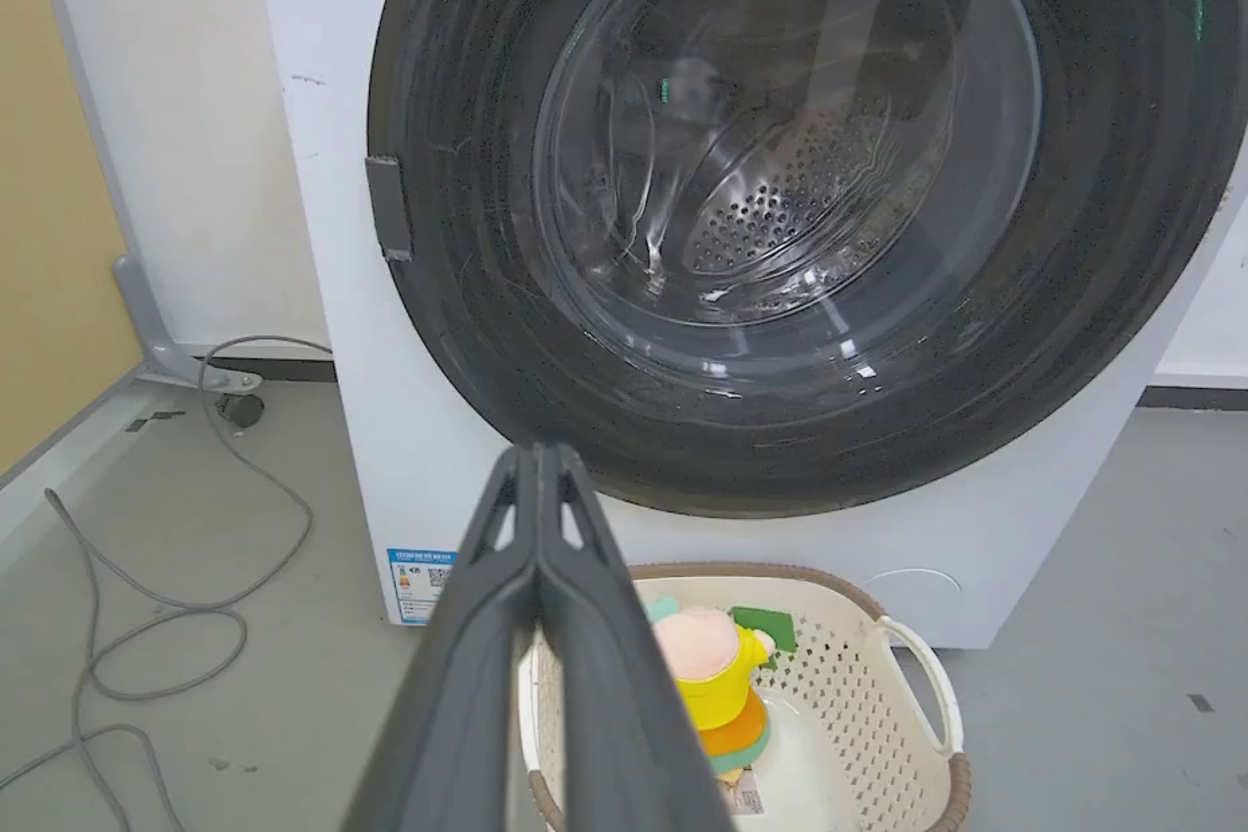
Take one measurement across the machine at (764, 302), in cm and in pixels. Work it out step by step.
Physical size ≈ 58.9 cm
Edges: (324, 302), (1186, 302)
Size in the image = 1186 − 324 = 862 px
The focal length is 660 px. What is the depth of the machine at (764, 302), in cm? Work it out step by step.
Depth = focal length × physical size / size in the image = 660 × 58.9 / 862 = 45.1 cm
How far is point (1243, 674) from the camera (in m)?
0.640
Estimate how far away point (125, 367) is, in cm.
100.9
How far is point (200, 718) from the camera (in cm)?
62.7
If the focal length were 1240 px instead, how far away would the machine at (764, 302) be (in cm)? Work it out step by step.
Depth = focal length × physical size / size in the image = 1240 × 58.9 / 862 = 84.7 cm
